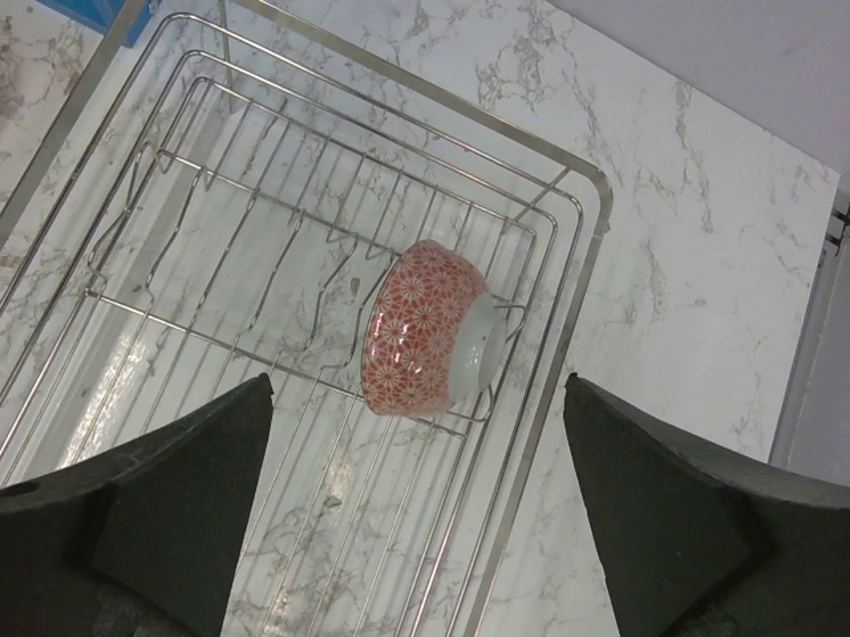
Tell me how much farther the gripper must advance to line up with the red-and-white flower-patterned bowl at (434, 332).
3.8 inches
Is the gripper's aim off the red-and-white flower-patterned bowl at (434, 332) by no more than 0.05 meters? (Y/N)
N
